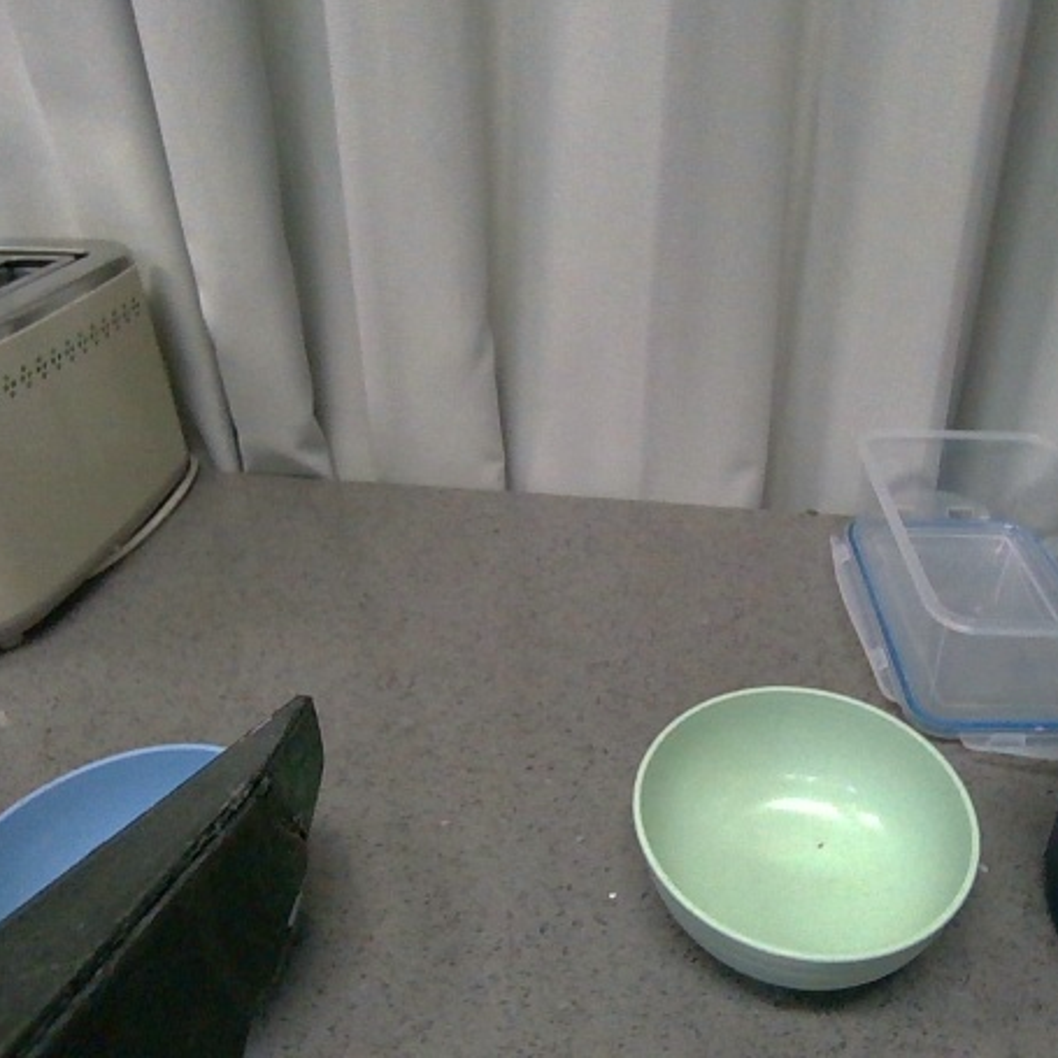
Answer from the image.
- the green bowl width estimate: 133 millimetres.
